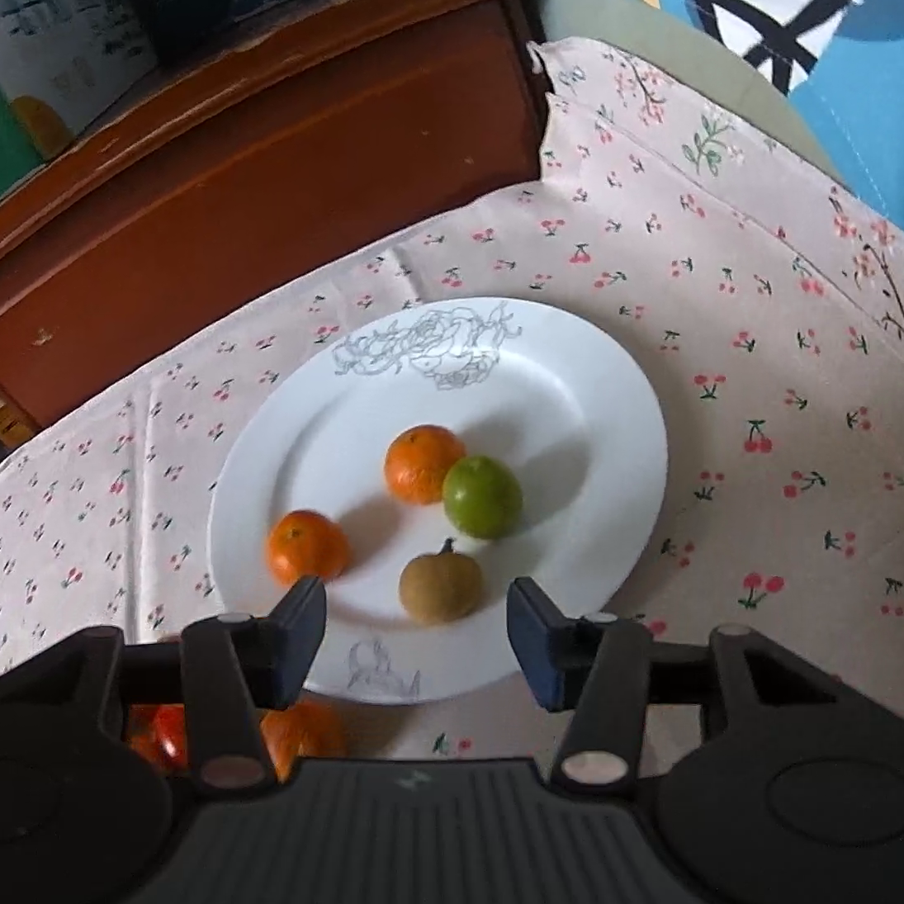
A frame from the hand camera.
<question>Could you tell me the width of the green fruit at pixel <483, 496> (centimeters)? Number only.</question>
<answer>2.9</answer>
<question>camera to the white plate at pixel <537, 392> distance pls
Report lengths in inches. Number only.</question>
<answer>10.7</answer>
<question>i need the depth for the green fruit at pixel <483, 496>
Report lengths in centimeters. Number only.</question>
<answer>21.8</answer>
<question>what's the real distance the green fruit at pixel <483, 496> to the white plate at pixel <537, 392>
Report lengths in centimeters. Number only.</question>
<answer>7.6</answer>
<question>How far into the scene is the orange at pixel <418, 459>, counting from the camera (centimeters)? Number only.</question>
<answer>24.2</answer>
